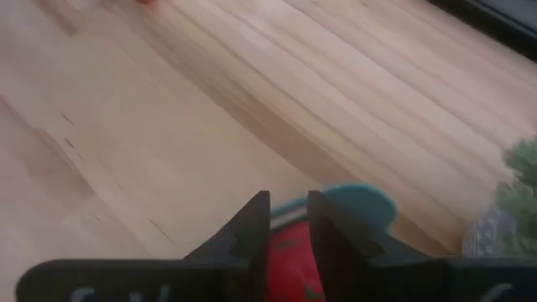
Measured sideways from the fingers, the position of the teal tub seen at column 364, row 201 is 0.041 m to the right.
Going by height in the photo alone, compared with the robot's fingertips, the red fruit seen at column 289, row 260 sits lower.
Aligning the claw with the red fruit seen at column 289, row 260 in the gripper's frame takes 0.001 m to the right and 0.042 m down.
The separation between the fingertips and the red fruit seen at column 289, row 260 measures 0.044 m.
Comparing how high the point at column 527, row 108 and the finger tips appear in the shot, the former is higher.
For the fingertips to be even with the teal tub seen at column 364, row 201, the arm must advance 0.029 m.
